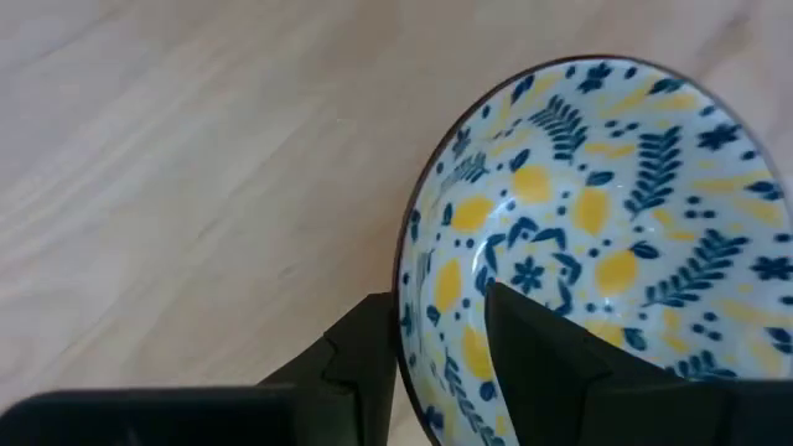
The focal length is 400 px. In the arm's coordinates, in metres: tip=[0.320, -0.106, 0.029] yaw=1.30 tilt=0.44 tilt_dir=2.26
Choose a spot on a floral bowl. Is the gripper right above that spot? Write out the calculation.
Floral bowl: at (599, 200)
Going straight down, the gripper lands at: (393, 277)
Offset right in the picture ≈ 0.067 m
Offset up in the picture ≈ 0.028 m
Picture right, in the arm's axes = (cos(yaw), sin(yaw)) = (cos(1.30), sin(1.30)) = (0.267, 0.964)
Picture up, in the arm's axes = (-sin(yaw), cos(yaw)) = (-0.964, 0.267)
Move = offset right · picture right + offset up · picture up = 0.067 · (0.267, 0.964) + 0.028 · (-0.964, 0.267) = (-0.009, 0.072) m
New position = tip + move = (0.320, -0.106) + (-0.009, 0.072) = (0.311, -0.034) m
Distance to move = √((-0.009)² + 0.072²) = 0.073 m
Lined up (within 0.02 m)? 0.073 ≥ 0.02, so no
